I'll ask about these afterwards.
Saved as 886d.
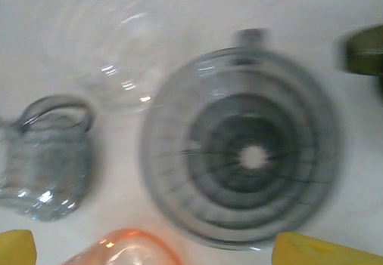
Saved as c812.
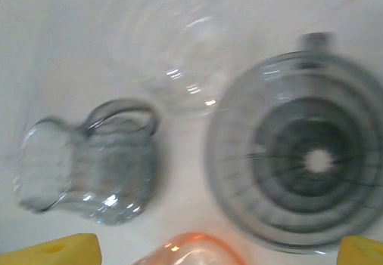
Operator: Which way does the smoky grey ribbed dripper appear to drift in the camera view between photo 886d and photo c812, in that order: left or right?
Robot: right
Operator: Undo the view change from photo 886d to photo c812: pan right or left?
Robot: right
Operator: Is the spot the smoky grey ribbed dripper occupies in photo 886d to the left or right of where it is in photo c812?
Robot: left
